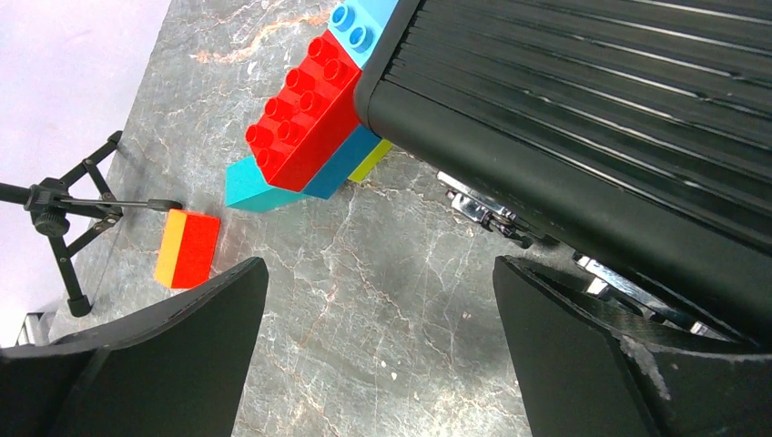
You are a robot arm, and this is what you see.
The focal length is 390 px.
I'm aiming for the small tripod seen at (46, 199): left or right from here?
left
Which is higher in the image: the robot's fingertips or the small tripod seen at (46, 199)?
the small tripod seen at (46, 199)
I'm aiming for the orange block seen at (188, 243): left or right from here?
left
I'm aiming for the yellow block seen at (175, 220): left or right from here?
left
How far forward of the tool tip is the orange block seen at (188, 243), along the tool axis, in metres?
0.071 m
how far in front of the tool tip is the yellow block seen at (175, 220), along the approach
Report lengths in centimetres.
8.4 cm
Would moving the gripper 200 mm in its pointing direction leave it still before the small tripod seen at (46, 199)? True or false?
false
